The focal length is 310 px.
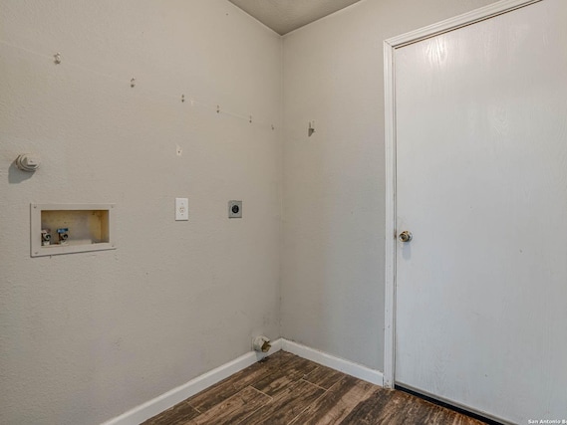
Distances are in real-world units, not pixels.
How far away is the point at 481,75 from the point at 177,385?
2.36 meters

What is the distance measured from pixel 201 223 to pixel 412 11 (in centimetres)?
176

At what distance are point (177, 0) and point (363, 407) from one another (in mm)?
2486

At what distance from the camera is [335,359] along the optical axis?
6.87 ft

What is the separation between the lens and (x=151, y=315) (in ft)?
5.43

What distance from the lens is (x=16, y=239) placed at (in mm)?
1249

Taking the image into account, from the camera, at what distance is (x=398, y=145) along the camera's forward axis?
182cm

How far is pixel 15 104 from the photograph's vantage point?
4.06 ft

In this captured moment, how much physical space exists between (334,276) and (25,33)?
1995 millimetres

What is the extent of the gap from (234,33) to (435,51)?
1.26 metres

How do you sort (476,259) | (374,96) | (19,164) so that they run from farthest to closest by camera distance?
(374,96) > (476,259) > (19,164)

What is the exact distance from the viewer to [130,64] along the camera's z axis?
1.55 metres

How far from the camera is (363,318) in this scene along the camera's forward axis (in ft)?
6.51

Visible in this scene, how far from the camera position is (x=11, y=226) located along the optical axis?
1.24 m

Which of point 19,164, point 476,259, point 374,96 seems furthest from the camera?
point 374,96

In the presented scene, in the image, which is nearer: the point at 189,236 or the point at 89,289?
the point at 89,289

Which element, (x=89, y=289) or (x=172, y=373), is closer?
(x=89, y=289)

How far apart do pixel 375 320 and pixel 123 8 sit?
7.23ft

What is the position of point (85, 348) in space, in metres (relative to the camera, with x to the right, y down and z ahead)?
(-0.90, 0.62, 1.43)

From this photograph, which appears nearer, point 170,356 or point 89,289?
point 89,289

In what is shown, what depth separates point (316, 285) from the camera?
221 centimetres

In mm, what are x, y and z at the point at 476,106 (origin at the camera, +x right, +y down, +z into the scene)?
(1010, -557, 1561)

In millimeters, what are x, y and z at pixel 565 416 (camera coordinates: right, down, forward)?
(1287, 931, 1348)
